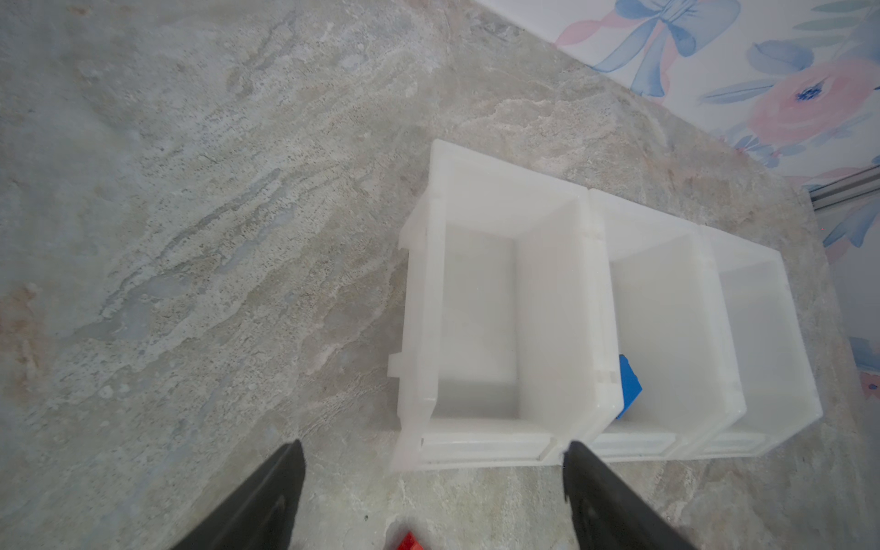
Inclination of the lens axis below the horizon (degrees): 63 deg
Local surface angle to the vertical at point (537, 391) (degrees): 0 deg
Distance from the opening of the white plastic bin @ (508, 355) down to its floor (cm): 8 cm
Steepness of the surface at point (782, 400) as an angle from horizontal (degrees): 87 deg
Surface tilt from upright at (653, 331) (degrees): 2 deg
